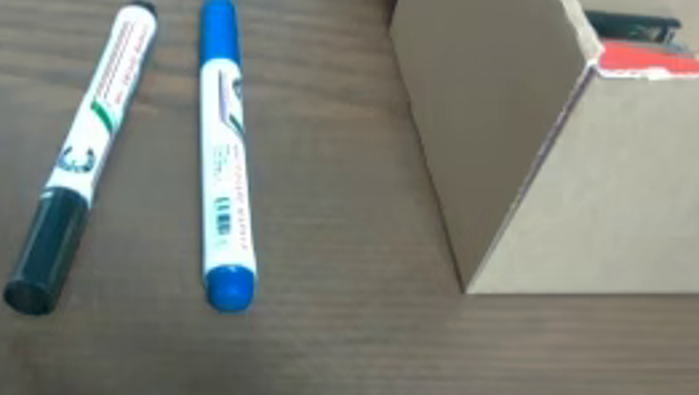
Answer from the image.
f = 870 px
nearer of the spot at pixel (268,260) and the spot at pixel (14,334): The spot at pixel (14,334).
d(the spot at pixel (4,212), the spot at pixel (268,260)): 8.6 cm.
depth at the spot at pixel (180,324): 25.6 cm.
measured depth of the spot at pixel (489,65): 26.9 cm.
